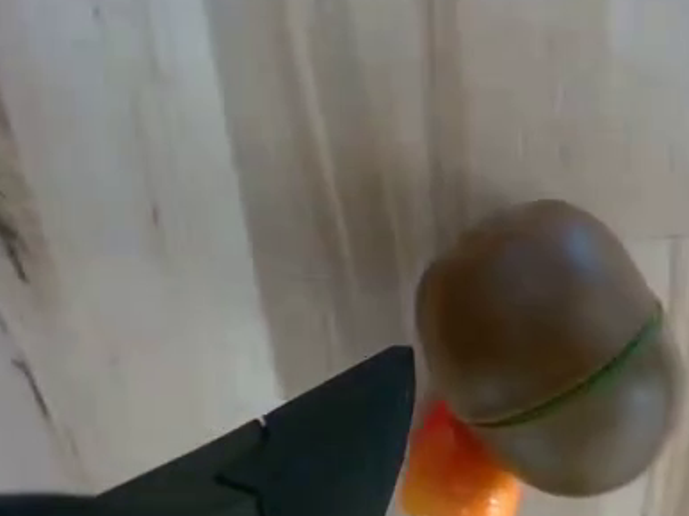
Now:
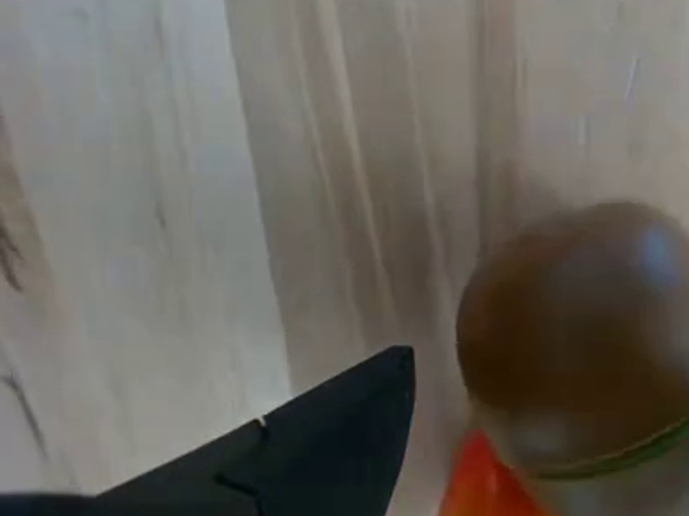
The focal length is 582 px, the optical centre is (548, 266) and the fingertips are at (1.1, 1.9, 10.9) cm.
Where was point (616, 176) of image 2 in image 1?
[551, 179]
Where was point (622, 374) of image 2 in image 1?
[549, 347]
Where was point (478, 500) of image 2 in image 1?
[437, 454]
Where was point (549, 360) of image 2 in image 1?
[491, 336]
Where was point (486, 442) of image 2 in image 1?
[445, 404]
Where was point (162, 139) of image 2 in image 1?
[154, 145]
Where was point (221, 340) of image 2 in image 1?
[209, 323]
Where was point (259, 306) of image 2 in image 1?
[241, 292]
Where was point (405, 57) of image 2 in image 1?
[366, 78]
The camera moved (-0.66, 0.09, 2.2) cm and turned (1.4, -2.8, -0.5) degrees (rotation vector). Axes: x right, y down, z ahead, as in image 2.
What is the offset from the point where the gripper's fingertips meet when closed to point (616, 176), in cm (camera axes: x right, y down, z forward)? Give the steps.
Same point in image 1: (551, 179)
Lens distortion: small
Corrected for the turn = (551, 179) rotated by (-1.4, 2.8, 0.5) degrees = (580, 194)
Disparity in x = 580 - 616 = -36 px
Pixels from centre = 580 - 548 = 32 px
Depth = (focal length * move right - pixels from centre * move ahead) / disparity = (582 * (-0.66) - 32 * 2.2) / (-36) = (-384.12 - 70.4) / (-36) = -454.52 / (-36) = 12.6 cm
Right of the camera = (x - centre x) * depth / focal length = (616 - 548) * 12.6 / 582 = 1.5 cm
Down from the camera = (y - centre y) * depth / focal length = (176 - 266) * 12.6 / 582 = -1.9 cm
Offset = (right, down, depth) - fingertips = (1.5, -1.9, 12.6) - (1.1, 1.9, 10.9) = (0.4, -3.8, 1.7) cm
Between the fingers? no
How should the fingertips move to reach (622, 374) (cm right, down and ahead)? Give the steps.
Same point in image 1: (549, 347)
Lens distortion: small
Corrected for the turn = (549, 347) rotated by (-1.4, 2.8, 0.5) degrees = (577, 362)
Disparity in x = 577 - 622 = -45 px
Pixels from centre = 577 - 548 = 29 px
Depth = (focal length * move right - pixels from centre * move ahead) / disparity = (582 * (-0.66) - 29 * 2.2) / (-45) = (-384.12 - 63.8) / (-45) = -447.92 / (-45) = 10.0 cm
Right of the camera = (x - centre x) * depth / focal length = (622 - 548) * 10.0 / 582 = 1.3 cm
Down from the camera = (y - centre y) * depth / focal length = (374 - 266) * 10.0 / 582 = 1.9 cm
Offset = (right, down, depth) - fingertips = (1.3, 1.9, 10.0) - (1.1, 1.9, 10.9) = (0.2, 0.0, -0.9) cm
Between the fingers? yes
